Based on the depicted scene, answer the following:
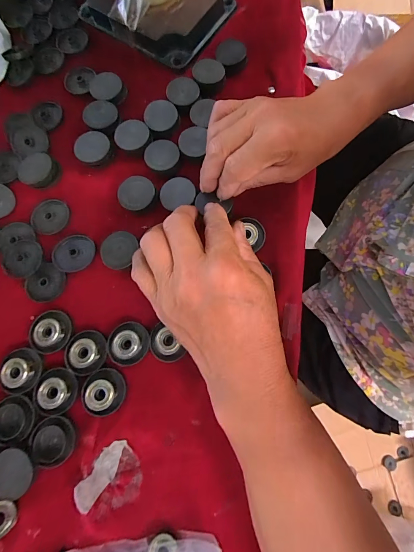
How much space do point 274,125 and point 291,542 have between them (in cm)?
26.4

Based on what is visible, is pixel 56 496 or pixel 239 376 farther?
pixel 56 496

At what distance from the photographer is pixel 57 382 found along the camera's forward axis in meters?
0.278

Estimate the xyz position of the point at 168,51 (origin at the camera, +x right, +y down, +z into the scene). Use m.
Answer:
(-0.040, -0.244, 0.288)

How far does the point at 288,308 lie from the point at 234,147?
142mm

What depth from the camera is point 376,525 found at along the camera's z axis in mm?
220

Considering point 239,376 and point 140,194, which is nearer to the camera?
point 239,376

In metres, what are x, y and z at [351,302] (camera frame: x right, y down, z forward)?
(0.173, 0.027, 0.330)

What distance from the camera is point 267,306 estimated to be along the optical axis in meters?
0.202

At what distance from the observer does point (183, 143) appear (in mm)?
270

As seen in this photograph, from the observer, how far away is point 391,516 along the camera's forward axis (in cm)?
78.5

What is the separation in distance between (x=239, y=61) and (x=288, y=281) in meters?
0.235

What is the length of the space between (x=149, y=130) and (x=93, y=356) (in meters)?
0.207

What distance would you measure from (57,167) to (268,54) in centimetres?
24.8

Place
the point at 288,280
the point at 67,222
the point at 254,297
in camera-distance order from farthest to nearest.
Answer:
the point at 67,222
the point at 288,280
the point at 254,297

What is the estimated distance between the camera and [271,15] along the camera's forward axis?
28.1 centimetres

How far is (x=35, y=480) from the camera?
0.277 metres

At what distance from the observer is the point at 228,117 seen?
0.219m

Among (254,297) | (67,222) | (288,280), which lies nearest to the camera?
(254,297)

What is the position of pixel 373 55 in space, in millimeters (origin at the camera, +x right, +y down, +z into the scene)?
(154, -206, 216)

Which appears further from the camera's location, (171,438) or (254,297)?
(171,438)

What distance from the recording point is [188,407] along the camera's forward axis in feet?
0.866

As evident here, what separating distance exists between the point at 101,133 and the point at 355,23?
2.155 ft
